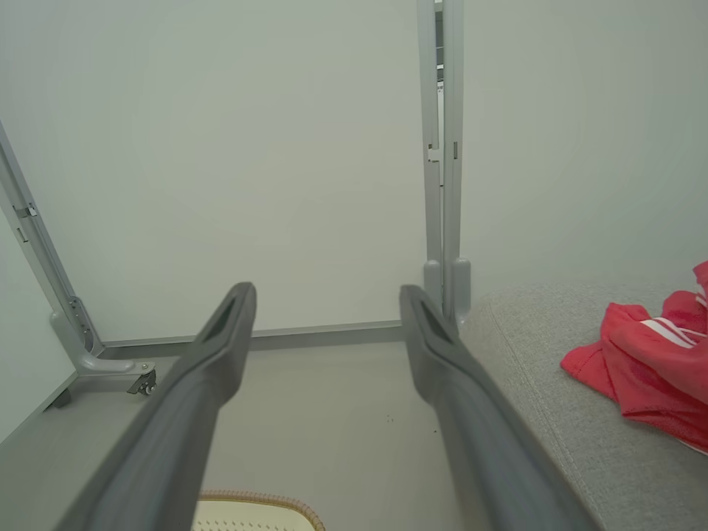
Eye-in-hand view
1. Estimate the distance between the camera and point <469, 307>. Report lengths in mm.
Approximately 889 millimeters.
2. depth of point <18, 63>
Report lengths in mm.
I'd estimate 671 millimeters.
3. Give me the range from the camera to point <434, 453>. Report lengths in mm.
Looks like 665 millimeters.
4. Along the viewing direction, how far away is point <161, 321> in mm?
It's about 943 millimeters away.
